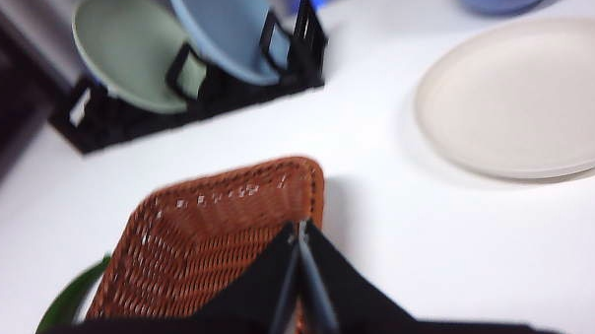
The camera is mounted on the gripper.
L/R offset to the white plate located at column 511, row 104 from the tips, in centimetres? 19.3 cm to the right
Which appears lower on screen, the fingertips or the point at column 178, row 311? the point at column 178, row 311
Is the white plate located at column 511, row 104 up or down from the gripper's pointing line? down
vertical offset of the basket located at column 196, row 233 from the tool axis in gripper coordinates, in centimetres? 16.7 cm down
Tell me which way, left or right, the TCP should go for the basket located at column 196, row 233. left
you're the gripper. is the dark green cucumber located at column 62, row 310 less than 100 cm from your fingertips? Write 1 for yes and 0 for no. 1
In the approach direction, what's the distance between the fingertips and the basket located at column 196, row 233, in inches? 10.9 in
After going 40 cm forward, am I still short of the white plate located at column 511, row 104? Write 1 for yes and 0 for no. 0
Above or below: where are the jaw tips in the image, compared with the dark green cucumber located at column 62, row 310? above
